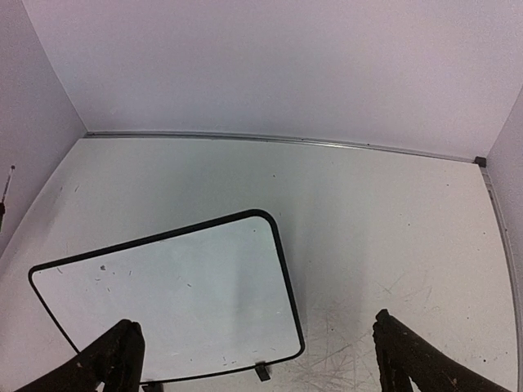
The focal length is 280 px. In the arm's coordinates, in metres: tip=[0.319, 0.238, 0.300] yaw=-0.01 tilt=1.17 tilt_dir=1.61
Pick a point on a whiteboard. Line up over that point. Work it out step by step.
Whiteboard: at (206, 290)
Going straight down, the gripper lands at: (286, 379)
Offset right in the image ~ -0.073 m
Offset up in the image ~ 0.083 m
Image right, in the arm's axes = (cos(yaw), sin(yaw)) = (cos(-0.01), sin(-0.01)) = (1.000, -0.010)
Image up, in the arm's axes = (-sin(yaw), cos(yaw)) = (0.010, 1.000)
Move = offset right * image right + offset up * image up = -0.073 * (1.000, -0.010) + 0.083 * (0.010, 1.000) = (-0.072, 0.084) m
Goal = tip + move = (0.319, 0.238) + (-0.072, 0.084) = (0.247, 0.322) m
Length of the move = sqrt((-0.072)**2 + 0.084**2) = 0.111 m
Lined up to begin with (within 0.02 m)? 0.111 >= 0.02, so no
